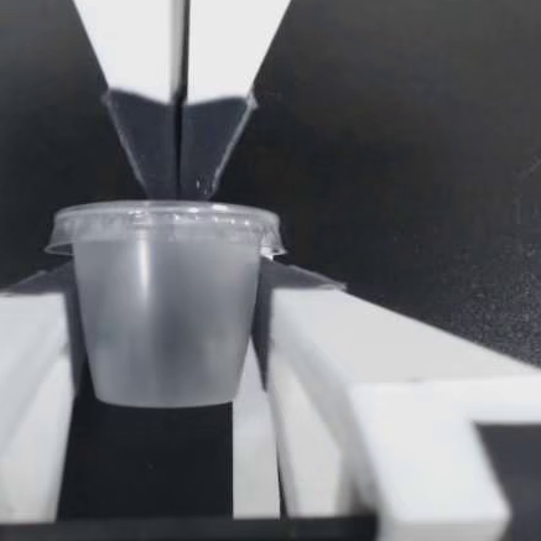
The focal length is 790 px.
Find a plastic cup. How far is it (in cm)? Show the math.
Location: (165, 268)
Edge pixels: (165, 202), (165, 406)
Size in the image = 406 - 202 = 204 px
Physical size ≈ 2.8 cm
Distance = focal length · physical size / size in the image = 790 · 2.8 / 204 = 10.8 cm
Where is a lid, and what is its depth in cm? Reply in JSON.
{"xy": [119, 219], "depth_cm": 10.7}
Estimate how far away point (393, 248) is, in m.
0.16
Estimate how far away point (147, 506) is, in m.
0.14
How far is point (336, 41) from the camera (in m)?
0.18
